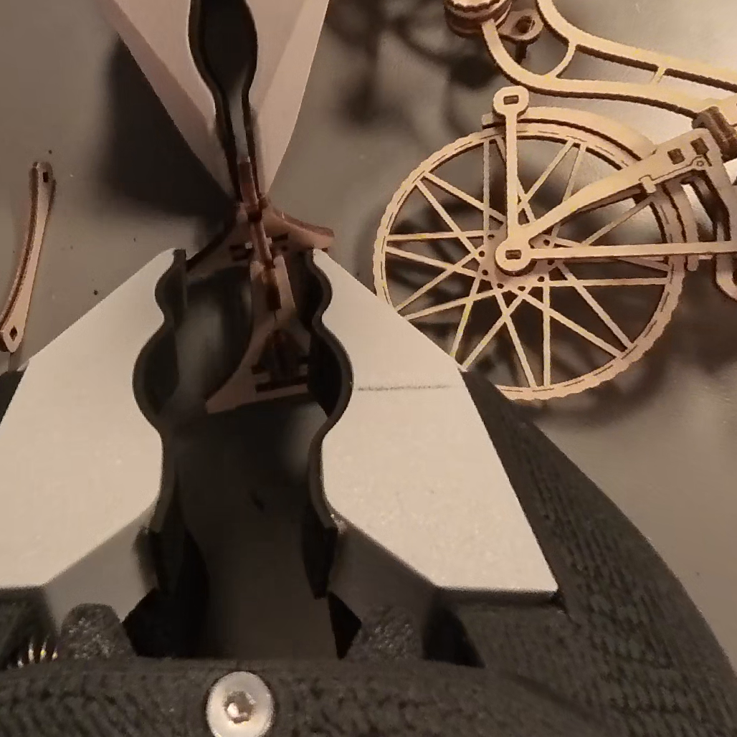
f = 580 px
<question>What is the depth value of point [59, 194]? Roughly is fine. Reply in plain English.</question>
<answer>By my estimate, point [59, 194] is 15cm from the camera.</answer>
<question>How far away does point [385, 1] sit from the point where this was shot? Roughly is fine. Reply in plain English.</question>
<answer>The range from the camera to point [385, 1] is 17cm.</answer>
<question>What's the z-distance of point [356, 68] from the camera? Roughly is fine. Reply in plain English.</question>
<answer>From where the picture was taken, point [356, 68] is about 17cm away.</answer>
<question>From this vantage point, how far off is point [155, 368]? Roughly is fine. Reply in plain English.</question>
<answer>The depth of point [155, 368] is 10cm.</answer>
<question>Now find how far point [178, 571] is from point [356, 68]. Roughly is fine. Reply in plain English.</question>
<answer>As the crow flies, point [356, 68] to point [178, 571] is 15cm.</answer>
